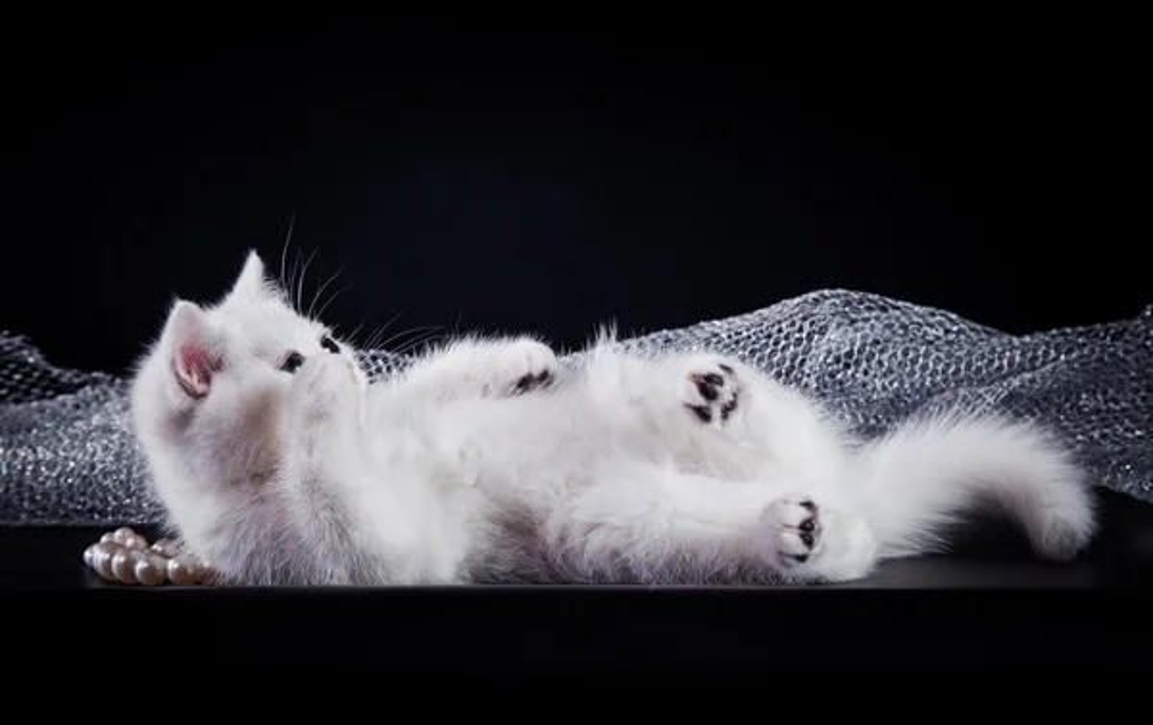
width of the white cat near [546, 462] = 9.9 centimetres.
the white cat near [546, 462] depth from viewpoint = 90.6 centimetres.
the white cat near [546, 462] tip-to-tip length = 40.9 centimetres.
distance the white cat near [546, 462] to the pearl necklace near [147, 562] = 18.1 centimetres.
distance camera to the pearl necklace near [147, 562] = 90.7 centimetres.
